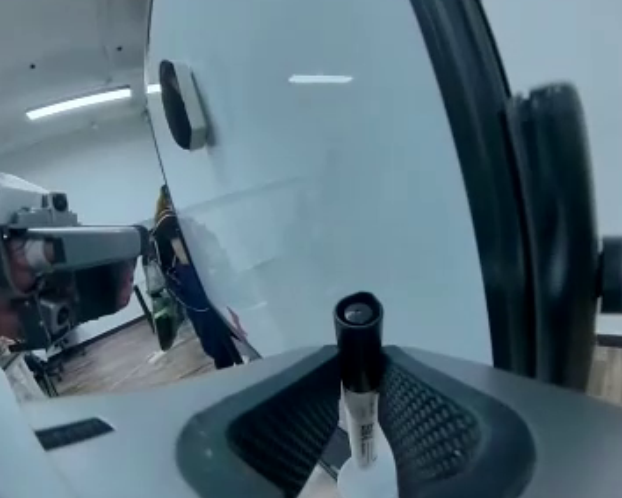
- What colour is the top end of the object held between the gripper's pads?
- Its top end is black.
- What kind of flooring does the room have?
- Wood-look flooring.
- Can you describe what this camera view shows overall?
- A gripper with dark, textured pads reaches toward a large, glossy pale board and holds a pen-like object upright. A dark, rounded object stands along the right side, and part of another mechanical device is visible at the left. In the background, a person stands near the edge of the board under a ceiling light.
- Out of point (419, 247) and point (301, 125), which one is the farther away? Use a full sentence.
- Between point (419, 247) and point (301, 125), the one lying at greater depth is point (301, 125).
- Depth of the marker near (361, 368) from the viewer? Use a full sentence.
- The distance from the camera to the marker near (361, 368) is 10.3 centimetres.
